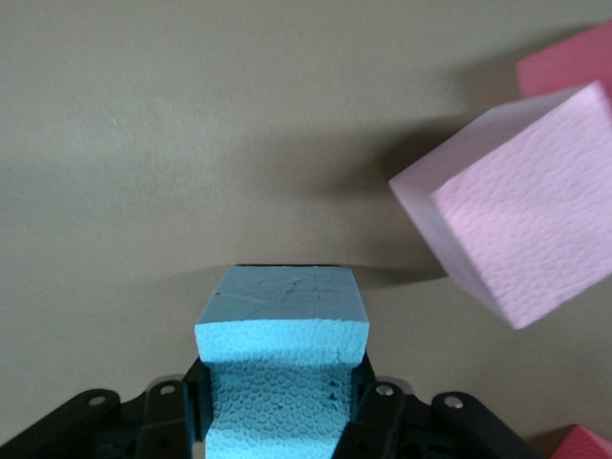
Based on this photo, what's the distance between the point at (72, 283) and the point at (532, 85) in mm? Answer in JSON. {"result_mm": 240}
What's the spatial distance between the point at (110, 193) and the point at (472, 60) in mm? Answer in JSON. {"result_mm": 183}
How far away from the viewer does the point at (472, 60) sit in mm? Answer in JSON. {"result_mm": 171}
